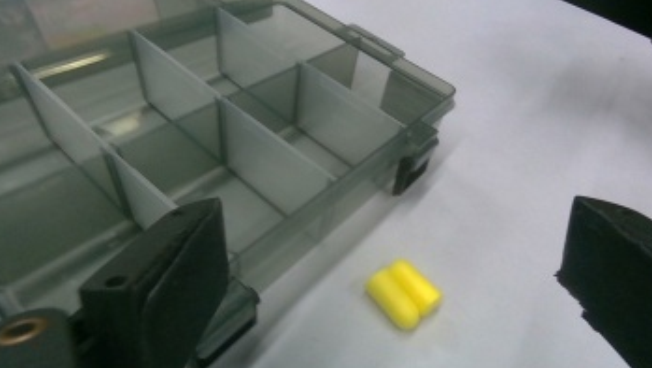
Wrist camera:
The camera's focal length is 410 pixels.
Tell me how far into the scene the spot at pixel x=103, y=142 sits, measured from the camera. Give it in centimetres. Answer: 14.6
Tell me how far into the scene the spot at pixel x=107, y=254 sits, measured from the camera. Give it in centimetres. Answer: 16.1
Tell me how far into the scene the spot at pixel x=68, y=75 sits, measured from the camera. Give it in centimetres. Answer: 18.5
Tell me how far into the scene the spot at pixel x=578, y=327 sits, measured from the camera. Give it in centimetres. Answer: 16.8
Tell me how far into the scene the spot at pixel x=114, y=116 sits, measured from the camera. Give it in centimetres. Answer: 21.2
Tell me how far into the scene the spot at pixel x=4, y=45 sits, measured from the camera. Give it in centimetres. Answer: 24.2
